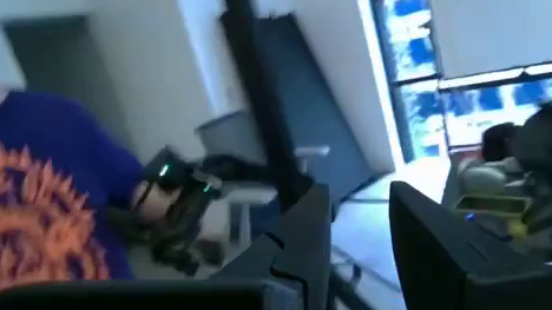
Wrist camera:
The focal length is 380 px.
* **viewer distance to the spot at pixel (x=525, y=5):** 232 cm
* **Euclidean the spot at pixel (x=525, y=5)–the spot at pixel (x=465, y=271):** 297 cm
* **farther-by the spot at pixel (x=137, y=218) vs the spot at pixel (x=465, y=271):** 54 cm
